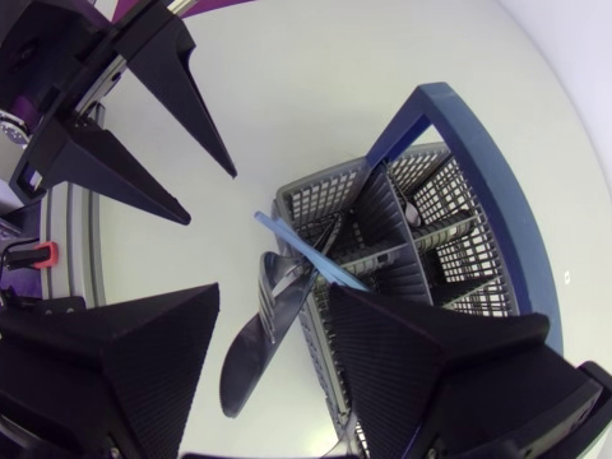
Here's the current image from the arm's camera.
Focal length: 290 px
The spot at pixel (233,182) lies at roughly 310 millimeters from the camera.
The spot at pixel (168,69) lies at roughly 99 millimeters from the camera.
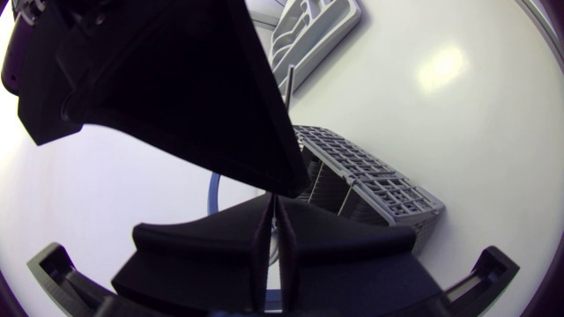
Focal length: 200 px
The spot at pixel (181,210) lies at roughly 656 millimeters from the camera.
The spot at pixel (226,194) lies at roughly 740 millimeters from the camera.
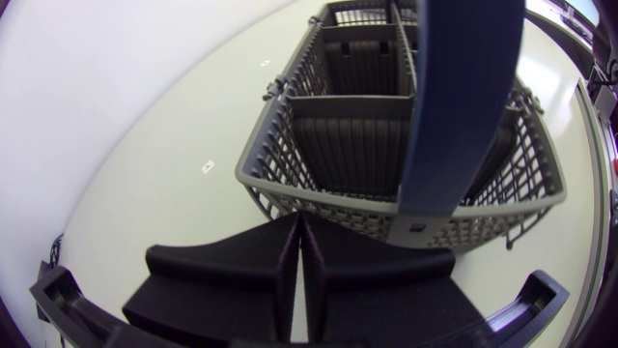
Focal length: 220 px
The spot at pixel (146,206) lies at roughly 268 millimeters from the camera.
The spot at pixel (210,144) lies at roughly 298 millimeters from the camera.
